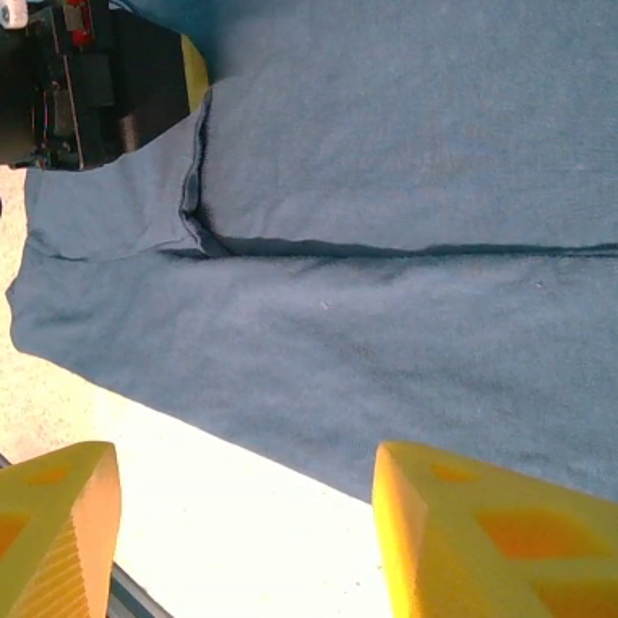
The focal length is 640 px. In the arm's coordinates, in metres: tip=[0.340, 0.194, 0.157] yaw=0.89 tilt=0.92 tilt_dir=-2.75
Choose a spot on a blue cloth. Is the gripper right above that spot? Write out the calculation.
Blue cloth: at (448, 219)
Spot straight below the gripper: (615, 326)
Gap right in the picture ≈ -0.055 m
Gap up in the picture ≈ 0.030 m
Picture right, in the arm's axes = (cos(yaw), sin(yaw)) = (cos(0.89), sin(0.89)) = (0.629, 0.777)
Picture up, in the arm's axes = (-sin(yaw), cos(yaw)) = (-0.777, 0.629)
Move = gap right * picture right + gap up * picture up = -0.055 * (0.629, 0.777) + 0.030 * (-0.777, 0.629) = (-0.058, -0.024) m
New position = tip + move = (0.340, 0.194) + (-0.058, -0.024) = (0.282, 0.170) m
Length of the move = sqrt((-0.058)^2 + (-0.024)^2) = 0.063 m
Lined up (within 0.02 m)? 0.063 >= 0.02, so no
